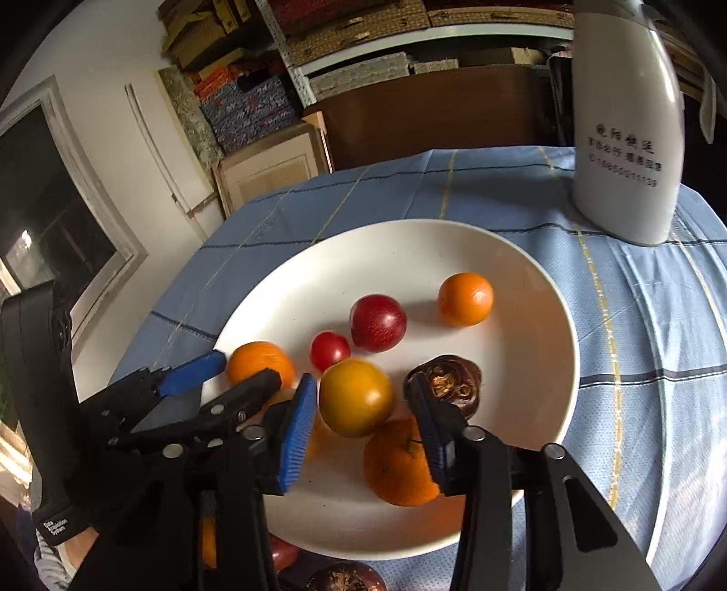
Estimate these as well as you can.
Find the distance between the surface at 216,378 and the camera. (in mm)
Around 190 millimetres
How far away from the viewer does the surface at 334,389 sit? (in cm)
Around 12.4 centimetres
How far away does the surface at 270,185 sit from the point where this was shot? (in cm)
Around 111.9 centimetres
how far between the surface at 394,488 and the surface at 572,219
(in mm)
Around 305 millimetres
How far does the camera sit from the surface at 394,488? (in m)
Around 0.103 metres
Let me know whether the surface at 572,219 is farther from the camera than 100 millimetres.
Yes
